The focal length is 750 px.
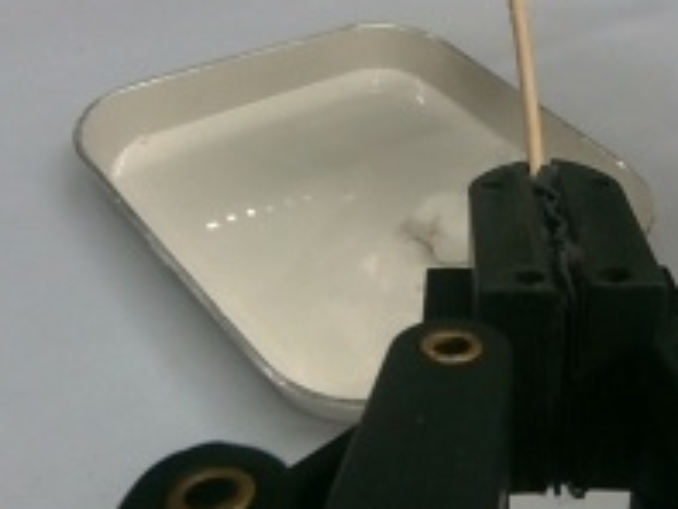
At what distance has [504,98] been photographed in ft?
0.93

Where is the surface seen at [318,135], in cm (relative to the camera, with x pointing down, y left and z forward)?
(-4.4, 0.7, 28.0)

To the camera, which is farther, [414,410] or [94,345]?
[94,345]

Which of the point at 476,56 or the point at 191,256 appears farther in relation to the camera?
the point at 476,56

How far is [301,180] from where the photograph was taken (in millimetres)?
261

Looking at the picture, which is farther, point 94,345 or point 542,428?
point 94,345

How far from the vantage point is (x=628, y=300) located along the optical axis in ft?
0.24

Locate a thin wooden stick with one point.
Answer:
[521, 15]

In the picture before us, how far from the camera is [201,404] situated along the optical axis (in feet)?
0.66

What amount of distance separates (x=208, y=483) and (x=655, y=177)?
0.864ft

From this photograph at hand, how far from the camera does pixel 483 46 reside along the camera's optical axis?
1.125ft

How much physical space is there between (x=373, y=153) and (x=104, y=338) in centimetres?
11.3

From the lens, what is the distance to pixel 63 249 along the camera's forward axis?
23.4cm

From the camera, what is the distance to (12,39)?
31.1 cm

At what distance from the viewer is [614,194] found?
0.09m

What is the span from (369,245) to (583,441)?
165mm

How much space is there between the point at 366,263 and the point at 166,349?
6.3 cm

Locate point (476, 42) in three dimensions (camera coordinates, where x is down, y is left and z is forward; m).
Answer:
(-0.101, -0.065, 0.344)
